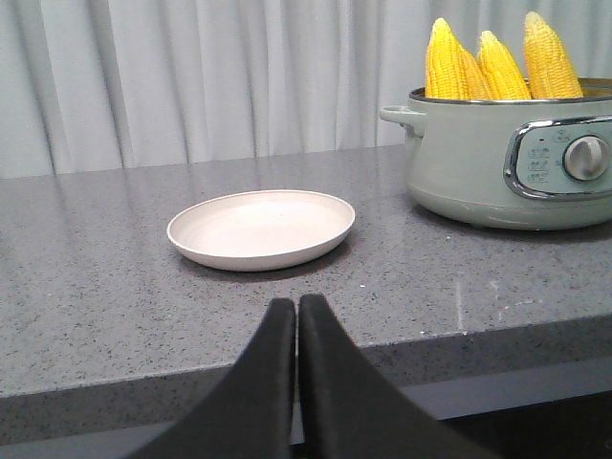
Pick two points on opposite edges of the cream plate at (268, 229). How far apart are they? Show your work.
Actual span ≈ 18.4 cm
Edges: (169, 239), (353, 222)
Span in pixels = √((353 - 169)² + (239 - 222)²) = 185 px
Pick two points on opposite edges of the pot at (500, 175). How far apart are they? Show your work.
Actual span ≈ 12.0 cm
Edges: (496, 102), (503, 227)
Span in pixels = √((503 - 496)² + (227 - 102)²) = 125 px
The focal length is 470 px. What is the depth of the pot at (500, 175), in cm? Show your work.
Distance from the camera = focal length × actual span / span in pixels = 470 × 12.0 / 125 = 45.1 cm
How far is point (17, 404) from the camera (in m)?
0.304
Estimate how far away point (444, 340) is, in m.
0.332
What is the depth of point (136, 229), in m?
0.574
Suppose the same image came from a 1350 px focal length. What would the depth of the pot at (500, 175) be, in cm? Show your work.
Distance from the camera = focal length × actual span / span in pixels = 1350 × 12.0 / 125 = 129.6 cm
